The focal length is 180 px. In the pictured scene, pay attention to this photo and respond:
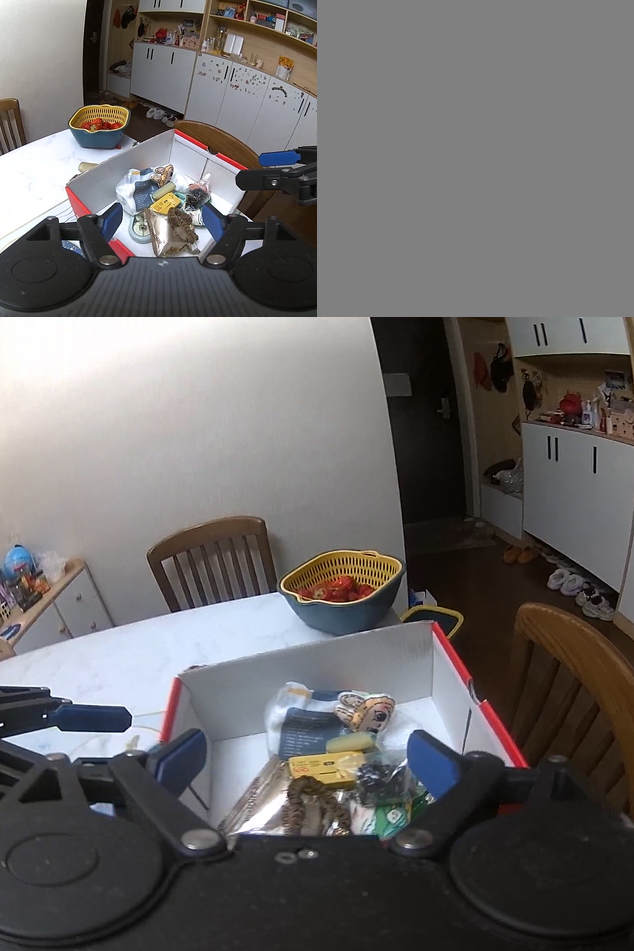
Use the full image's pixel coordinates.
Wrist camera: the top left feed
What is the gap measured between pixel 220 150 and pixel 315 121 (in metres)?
1.39

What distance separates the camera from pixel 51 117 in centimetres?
114.2

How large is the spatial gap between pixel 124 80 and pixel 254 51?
1939mm

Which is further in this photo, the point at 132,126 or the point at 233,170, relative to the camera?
the point at 132,126

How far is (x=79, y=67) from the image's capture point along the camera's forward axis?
1115 mm

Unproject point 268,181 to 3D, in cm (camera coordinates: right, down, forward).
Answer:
(9.1, 1.9, 13.1)

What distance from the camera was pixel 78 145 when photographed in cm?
51.7

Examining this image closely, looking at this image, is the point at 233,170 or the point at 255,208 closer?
the point at 233,170

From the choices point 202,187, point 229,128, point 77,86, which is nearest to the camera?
point 202,187

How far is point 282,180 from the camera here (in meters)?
0.12

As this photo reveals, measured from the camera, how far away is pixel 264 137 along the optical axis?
5.380 feet

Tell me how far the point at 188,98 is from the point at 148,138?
67.7 centimetres

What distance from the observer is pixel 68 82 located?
112.2cm

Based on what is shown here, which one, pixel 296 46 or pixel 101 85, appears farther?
pixel 101 85

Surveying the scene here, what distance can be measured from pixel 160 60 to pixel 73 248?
2285mm

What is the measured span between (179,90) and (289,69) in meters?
1.32

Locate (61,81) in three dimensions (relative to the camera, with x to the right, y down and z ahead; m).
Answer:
(-0.683, -0.538, 1.072)

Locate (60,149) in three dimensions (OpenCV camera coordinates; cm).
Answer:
(-29.5, -2.8, 49.1)

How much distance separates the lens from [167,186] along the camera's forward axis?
36.5cm

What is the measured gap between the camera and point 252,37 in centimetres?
150.7

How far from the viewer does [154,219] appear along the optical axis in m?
0.30

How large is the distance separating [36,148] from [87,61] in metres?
2.73

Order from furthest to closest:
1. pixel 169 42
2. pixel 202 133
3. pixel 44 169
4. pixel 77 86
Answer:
1. pixel 169 42
2. pixel 77 86
3. pixel 202 133
4. pixel 44 169
